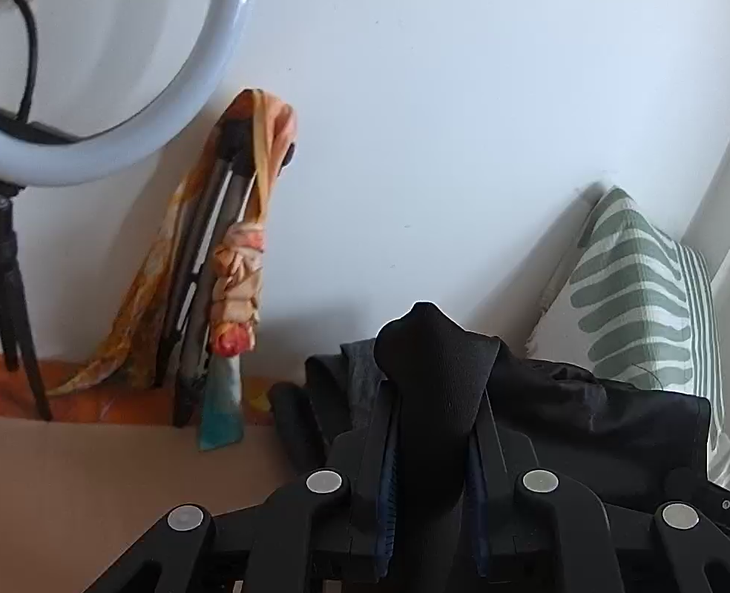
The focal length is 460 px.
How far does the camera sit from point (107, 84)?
314mm

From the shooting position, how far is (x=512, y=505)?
72mm

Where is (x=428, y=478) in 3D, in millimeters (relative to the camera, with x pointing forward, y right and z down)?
(99, 14, 43)

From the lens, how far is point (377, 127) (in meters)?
0.459

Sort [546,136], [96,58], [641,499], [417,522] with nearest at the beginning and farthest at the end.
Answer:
[417,522] < [641,499] < [96,58] < [546,136]

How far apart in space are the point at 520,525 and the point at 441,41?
18.78 inches

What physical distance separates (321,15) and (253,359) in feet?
1.318

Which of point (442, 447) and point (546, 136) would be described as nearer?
point (442, 447)

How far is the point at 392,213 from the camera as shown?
1.758ft

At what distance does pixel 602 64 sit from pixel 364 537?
696 mm

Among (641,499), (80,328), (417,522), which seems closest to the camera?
(417,522)

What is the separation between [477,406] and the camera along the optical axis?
0.341ft

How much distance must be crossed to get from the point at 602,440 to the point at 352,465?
0.150m

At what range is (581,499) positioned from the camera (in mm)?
67

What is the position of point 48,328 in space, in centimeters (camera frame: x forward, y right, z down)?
(40.4, -34.6, 3.7)

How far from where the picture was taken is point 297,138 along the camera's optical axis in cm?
42.8

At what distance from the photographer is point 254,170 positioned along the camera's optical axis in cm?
34.1

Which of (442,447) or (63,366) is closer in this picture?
(442,447)

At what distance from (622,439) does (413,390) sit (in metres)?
0.138

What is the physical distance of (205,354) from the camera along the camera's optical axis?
0.410 meters

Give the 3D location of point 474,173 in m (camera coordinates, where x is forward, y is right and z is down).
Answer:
(0.556, 0.138, -0.158)

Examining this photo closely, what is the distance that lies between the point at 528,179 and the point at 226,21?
0.488 meters

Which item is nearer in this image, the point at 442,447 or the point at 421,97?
the point at 442,447
